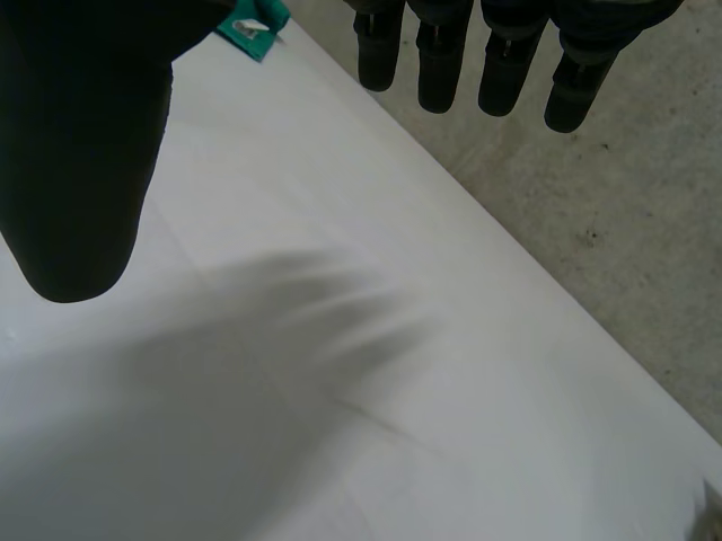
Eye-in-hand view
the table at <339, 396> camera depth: 19.4 cm.
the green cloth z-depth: 47.5 cm.
